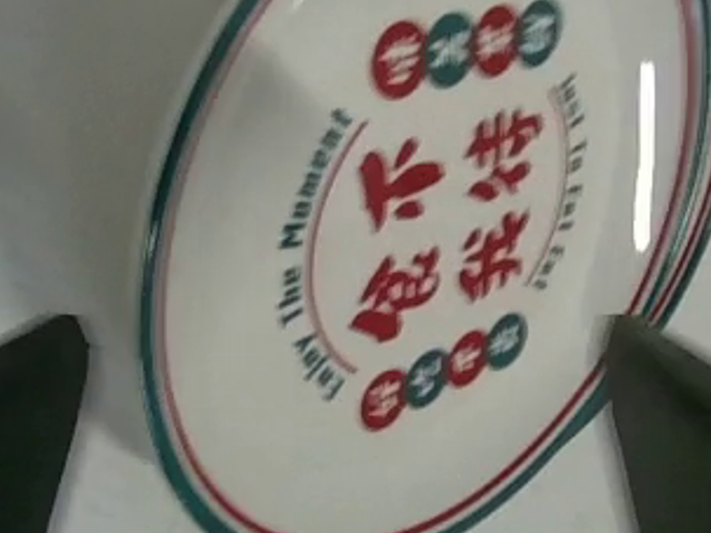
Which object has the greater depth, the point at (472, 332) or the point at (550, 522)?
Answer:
The point at (550, 522)
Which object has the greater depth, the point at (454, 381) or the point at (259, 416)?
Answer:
The point at (454, 381)
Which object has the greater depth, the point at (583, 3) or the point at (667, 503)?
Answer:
The point at (583, 3)
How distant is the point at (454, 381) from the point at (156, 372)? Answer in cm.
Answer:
9.1 centimeters
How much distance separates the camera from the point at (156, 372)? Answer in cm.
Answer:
18.0 centimeters
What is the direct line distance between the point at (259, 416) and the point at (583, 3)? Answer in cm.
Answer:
12.6 centimeters
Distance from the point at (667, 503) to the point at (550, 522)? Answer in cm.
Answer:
22.9 centimeters
